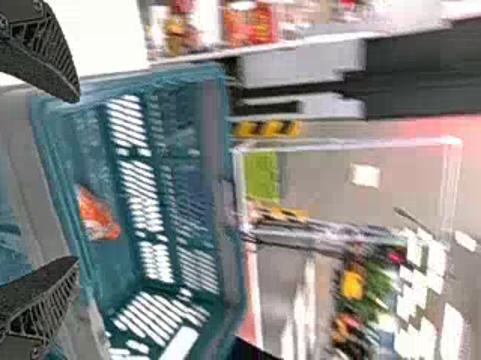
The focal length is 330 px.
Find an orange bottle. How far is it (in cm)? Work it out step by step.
Location: (96, 216)
Edges: (81, 186), (108, 239)
Span in pixels = sqrt((108 - 81)^2 + (239 - 186)^2) = 59 px
True span ≈ 10.5 cm
Distance = focal length * true span / span in pixels = 330 * 10.5 / 59 = 58.7 cm
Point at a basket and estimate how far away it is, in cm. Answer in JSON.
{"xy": [218, 186], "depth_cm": 52.3}
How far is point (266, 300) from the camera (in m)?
3.997
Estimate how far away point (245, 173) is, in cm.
204.7
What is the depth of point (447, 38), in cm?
111.5
